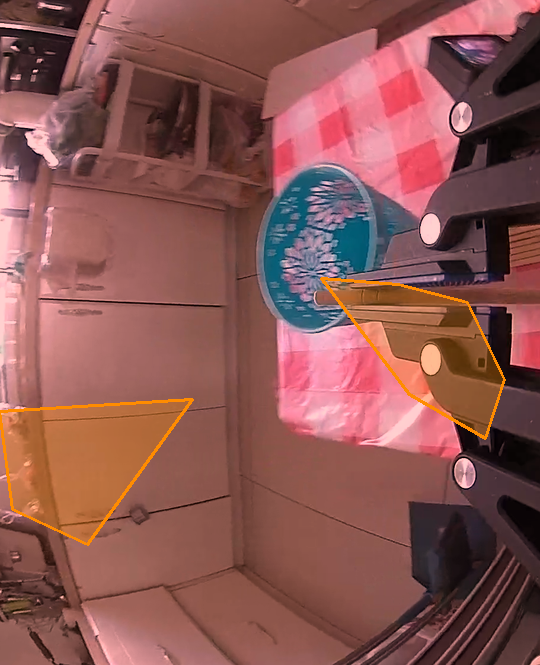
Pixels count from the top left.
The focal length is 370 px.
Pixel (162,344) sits 120cm from the camera.
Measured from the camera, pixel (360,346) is 43cm away.
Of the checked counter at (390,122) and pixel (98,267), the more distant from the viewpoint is pixel (98,267).
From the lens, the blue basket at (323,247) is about 36cm away.
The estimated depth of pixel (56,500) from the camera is 94cm.
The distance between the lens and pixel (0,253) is 130cm.
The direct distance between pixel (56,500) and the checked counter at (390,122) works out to 129cm.
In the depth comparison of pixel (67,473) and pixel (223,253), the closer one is pixel (67,473).
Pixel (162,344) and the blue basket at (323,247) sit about 95cm from each other.
